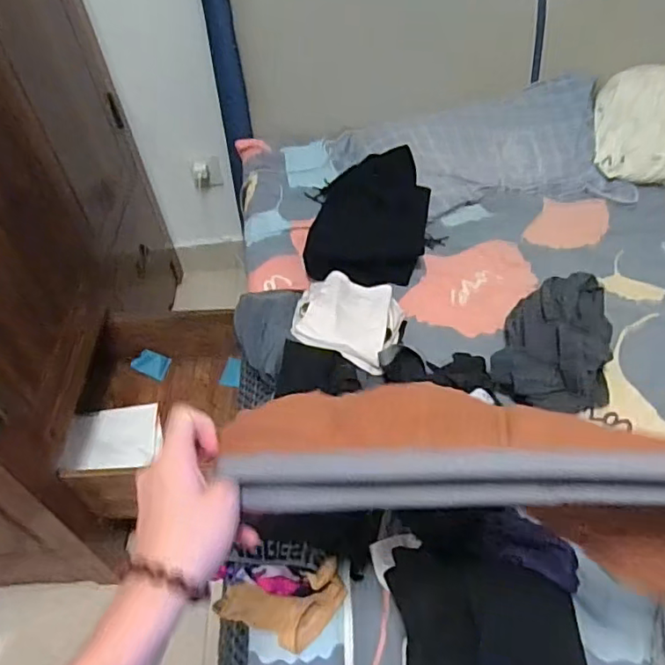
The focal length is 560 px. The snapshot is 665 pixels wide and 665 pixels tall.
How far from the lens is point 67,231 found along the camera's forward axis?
1.106 meters

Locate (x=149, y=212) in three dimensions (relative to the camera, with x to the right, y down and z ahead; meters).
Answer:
(-0.509, -0.333, 1.566)

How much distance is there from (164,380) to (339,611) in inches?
30.92

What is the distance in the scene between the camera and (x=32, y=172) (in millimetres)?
987

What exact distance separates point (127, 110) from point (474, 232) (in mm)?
944

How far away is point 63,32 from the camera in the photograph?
1.131 metres

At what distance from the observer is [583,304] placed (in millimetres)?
901

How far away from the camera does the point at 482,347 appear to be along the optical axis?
0.947 metres

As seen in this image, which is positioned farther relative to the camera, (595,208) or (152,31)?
(152,31)

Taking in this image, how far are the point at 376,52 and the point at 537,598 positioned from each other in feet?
3.662

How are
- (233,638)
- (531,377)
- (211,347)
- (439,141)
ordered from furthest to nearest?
(211,347)
(439,141)
(531,377)
(233,638)

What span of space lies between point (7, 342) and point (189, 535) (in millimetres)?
639

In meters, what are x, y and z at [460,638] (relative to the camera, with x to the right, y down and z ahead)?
(0.128, 0.306, 0.565)

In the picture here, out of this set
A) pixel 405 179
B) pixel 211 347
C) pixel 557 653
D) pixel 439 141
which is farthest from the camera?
pixel 211 347

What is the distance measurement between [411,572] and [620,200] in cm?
91.9

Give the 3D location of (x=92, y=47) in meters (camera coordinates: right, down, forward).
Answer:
(-0.535, -0.635, 1.260)

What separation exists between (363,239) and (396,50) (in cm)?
49.5

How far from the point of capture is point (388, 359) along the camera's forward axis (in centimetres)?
86.6

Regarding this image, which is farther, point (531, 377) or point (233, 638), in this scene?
point (531, 377)

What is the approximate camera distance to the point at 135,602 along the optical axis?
1.151ft

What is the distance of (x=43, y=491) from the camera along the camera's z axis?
95.7 cm

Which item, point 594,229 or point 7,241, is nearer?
point 7,241

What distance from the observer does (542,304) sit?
915 millimetres
